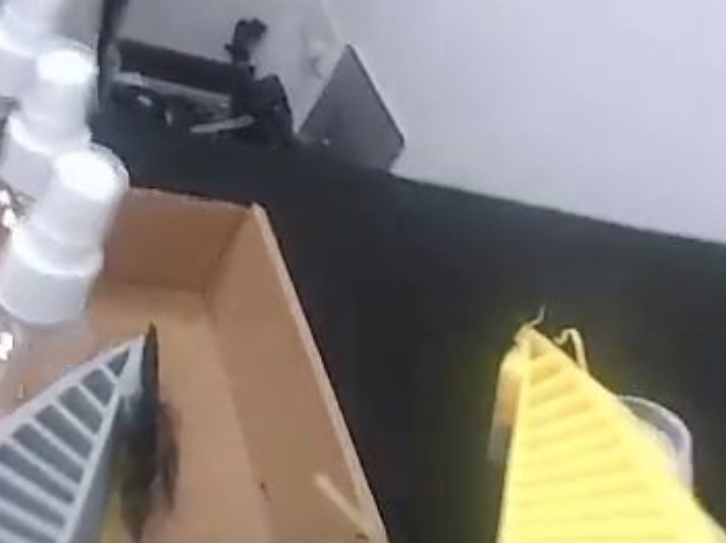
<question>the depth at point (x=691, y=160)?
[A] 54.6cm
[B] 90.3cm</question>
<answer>[B]</answer>
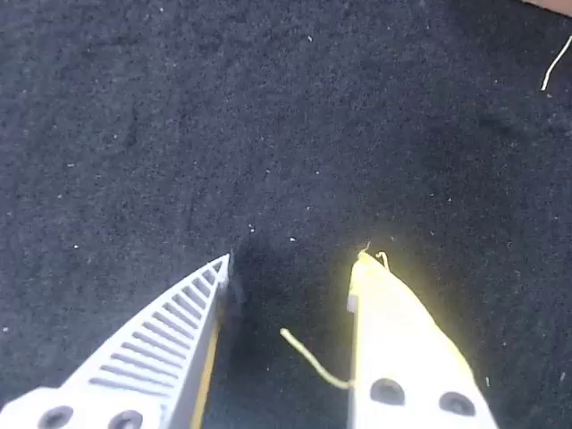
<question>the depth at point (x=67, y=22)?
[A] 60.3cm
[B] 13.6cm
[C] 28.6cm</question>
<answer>[B]</answer>
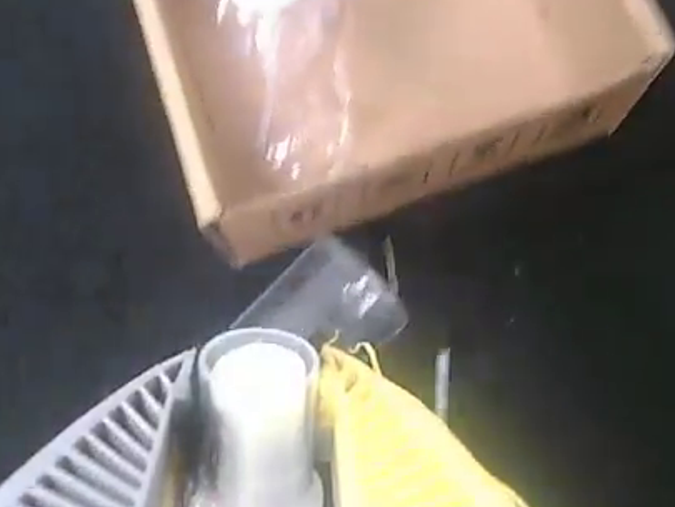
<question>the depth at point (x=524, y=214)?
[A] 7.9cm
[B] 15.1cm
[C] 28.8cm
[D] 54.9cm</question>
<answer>[C]</answer>
